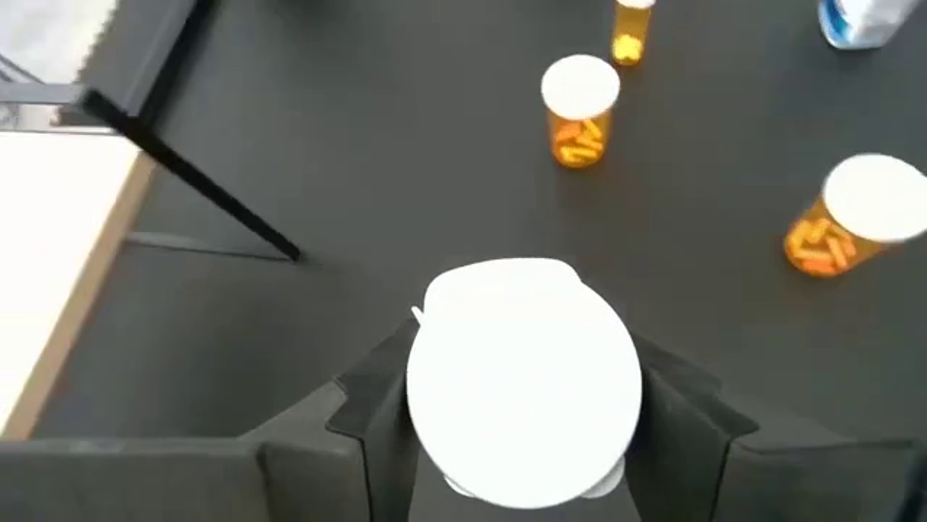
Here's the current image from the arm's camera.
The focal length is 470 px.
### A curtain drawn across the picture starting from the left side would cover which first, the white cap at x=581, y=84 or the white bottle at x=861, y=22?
the white cap

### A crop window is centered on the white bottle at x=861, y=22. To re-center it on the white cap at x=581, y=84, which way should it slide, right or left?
left

